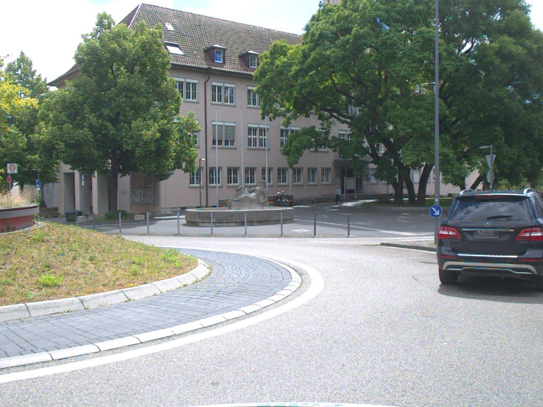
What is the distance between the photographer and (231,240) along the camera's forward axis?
2232 centimetres

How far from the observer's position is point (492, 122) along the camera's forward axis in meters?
34.9

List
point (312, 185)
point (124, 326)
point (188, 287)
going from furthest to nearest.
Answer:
point (312, 185)
point (188, 287)
point (124, 326)

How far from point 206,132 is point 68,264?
126 feet

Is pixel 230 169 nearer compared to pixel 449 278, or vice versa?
pixel 449 278

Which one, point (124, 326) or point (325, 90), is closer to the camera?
point (124, 326)

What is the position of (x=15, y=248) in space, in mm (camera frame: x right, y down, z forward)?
(-4335, 722, 9296)

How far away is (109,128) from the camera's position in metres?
32.4

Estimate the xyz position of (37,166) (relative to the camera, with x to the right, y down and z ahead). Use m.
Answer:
(-21.50, -3.25, 50.26)

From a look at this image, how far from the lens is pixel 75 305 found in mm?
7591

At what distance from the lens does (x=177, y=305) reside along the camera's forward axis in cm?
804

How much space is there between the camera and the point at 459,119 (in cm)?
3479

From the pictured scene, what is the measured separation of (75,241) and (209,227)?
16.9 meters

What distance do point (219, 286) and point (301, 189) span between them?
4447 centimetres

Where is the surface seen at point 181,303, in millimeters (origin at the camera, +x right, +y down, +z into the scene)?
(-1354, 1430, 8281)

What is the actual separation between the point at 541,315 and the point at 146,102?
2896cm

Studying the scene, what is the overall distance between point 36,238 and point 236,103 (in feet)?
131

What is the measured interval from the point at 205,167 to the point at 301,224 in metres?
19.9

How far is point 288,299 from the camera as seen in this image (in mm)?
8883

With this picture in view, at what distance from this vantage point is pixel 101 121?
3191cm

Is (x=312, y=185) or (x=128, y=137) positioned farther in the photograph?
(x=312, y=185)

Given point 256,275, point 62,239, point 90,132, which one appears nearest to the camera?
point 62,239

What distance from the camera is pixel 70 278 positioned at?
343 inches
